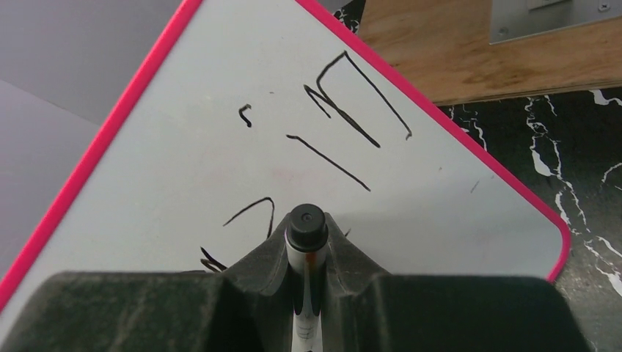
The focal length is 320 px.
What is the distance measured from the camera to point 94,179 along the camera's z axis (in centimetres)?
13.0

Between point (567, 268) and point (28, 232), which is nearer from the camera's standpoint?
point (567, 268)

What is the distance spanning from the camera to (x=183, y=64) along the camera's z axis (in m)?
0.131

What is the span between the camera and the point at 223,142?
141 mm

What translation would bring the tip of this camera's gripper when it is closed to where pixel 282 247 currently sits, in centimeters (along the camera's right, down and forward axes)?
(-0.1, 0.4, -4.8)

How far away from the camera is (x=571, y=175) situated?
0.252m

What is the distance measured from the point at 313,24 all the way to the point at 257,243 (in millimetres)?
105

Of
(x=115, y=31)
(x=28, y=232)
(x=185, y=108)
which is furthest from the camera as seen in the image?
(x=28, y=232)

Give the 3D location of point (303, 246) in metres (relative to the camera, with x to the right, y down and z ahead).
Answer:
(-0.002, 0.019, 0.090)

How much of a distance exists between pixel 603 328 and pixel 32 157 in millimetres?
880

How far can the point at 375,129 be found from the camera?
6.30 inches

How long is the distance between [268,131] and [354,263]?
0.080 metres

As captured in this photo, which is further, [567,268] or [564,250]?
[567,268]

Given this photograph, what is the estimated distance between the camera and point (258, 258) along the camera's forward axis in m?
0.091

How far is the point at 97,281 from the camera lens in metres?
0.033

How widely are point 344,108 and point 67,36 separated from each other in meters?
0.641

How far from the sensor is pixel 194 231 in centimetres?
14.5

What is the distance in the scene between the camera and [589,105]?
26.3 centimetres

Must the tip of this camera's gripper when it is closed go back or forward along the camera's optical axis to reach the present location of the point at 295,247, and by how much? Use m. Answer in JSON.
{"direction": "back", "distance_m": 0.058}

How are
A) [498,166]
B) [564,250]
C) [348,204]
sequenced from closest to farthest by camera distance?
[348,204] → [498,166] → [564,250]

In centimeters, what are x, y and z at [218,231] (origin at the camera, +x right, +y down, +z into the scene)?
(-4.3, 2.4, 14.8)

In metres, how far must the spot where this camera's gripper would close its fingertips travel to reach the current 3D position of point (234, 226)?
0.029

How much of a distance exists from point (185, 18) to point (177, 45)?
11mm

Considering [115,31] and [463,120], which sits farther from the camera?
[115,31]

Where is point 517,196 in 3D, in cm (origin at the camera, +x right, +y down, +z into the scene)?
(12.6, 1.1, 19.2)

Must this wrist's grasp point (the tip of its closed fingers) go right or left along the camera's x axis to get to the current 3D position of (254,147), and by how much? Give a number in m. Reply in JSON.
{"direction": "left", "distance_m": 0.018}

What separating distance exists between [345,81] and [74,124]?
80.2cm
